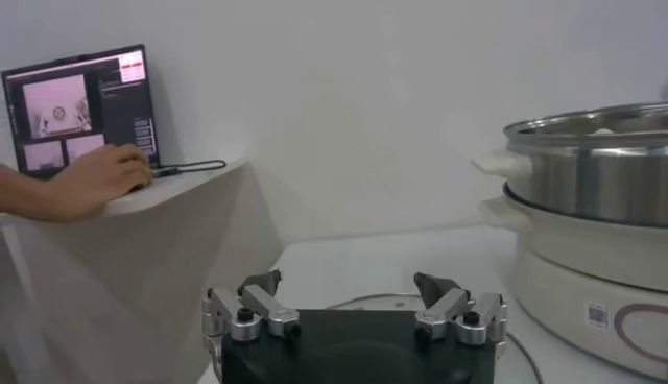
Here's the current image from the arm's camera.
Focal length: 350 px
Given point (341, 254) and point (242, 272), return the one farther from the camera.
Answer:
point (242, 272)
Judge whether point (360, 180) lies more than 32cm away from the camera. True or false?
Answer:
true
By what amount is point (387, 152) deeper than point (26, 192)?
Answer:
30.3cm
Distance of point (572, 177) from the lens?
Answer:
30.5cm
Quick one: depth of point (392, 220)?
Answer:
72.9cm
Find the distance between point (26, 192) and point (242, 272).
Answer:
46.8cm
